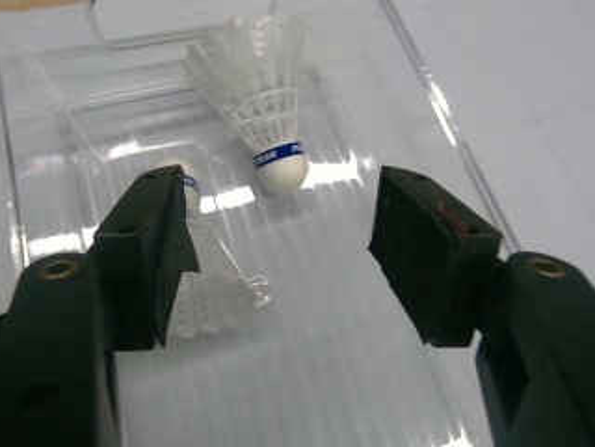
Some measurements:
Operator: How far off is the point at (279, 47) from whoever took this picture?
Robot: Close to 18.2cm.
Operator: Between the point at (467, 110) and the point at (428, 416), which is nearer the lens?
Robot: The closer one is the point at (428, 416).
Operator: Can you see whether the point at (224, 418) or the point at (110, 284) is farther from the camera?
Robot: The point at (224, 418).
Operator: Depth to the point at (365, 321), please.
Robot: I'd say 20.6cm.
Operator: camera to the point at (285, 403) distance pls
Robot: The camera is 18.5cm from the point at (285, 403).
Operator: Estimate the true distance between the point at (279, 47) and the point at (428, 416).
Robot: Straight line: 18.6cm.
